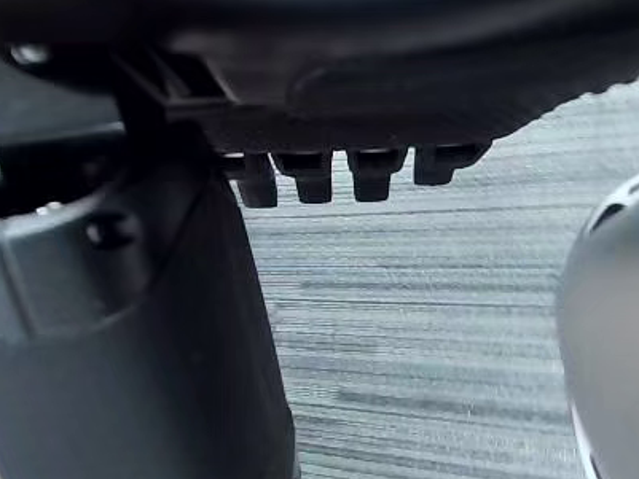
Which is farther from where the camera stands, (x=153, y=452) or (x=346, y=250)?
(x=346, y=250)

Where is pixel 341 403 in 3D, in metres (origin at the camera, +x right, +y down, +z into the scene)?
(0.029, 0.210, 0.602)

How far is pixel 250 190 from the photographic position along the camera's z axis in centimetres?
12.6

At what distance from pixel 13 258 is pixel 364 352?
0.582m

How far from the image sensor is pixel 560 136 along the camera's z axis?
0.570m

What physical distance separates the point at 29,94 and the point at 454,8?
4.4 centimetres

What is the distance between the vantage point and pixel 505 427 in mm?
531

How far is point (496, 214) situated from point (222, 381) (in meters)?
0.565

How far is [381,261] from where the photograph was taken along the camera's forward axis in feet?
2.025

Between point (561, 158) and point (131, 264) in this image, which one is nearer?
point (131, 264)

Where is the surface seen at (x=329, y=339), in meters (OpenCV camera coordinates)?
(0.013, 0.132, 0.623)

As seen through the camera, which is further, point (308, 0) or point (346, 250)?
point (346, 250)

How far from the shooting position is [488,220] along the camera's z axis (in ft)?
1.899

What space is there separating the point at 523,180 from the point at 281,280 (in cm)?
33.4

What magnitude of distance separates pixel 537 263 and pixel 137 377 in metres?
0.567

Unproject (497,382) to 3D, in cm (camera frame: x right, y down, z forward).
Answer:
(20.5, 16.5, 54.2)

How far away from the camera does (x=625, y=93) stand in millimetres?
554

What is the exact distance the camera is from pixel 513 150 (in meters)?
0.585

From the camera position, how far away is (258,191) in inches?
5.08

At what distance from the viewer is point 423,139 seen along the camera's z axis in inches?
3.12

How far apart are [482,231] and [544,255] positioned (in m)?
0.074
